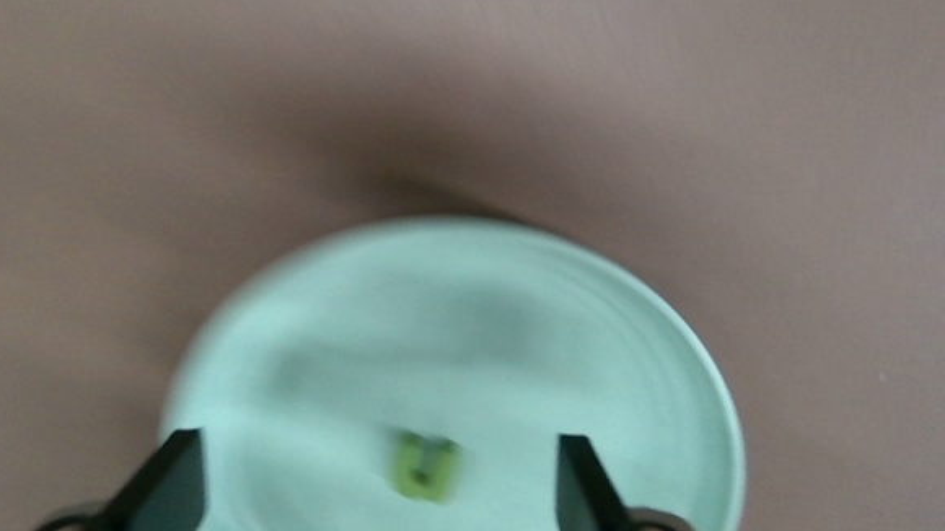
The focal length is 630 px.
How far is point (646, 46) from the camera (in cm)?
20.3
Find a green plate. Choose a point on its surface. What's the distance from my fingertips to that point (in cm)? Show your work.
Where the fingertips would meet: pixel (386, 450), depth ≈ 16.4 cm
Green plate: pixel (414, 355), depth ≈ 22.8 cm
Ahead = object depth - fingertip depth = 22.8 - 16.4 = 6.4 cm
Right of the fingertips ≈ 0.6 cm
Down from the fingertips ≈ -1.1 cm
Total distance = √(ahead² + right² + down²) = √(6.4² + 0.6² + (-1.1)²) = 6.5 cm
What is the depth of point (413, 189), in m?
0.217
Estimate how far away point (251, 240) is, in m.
0.224
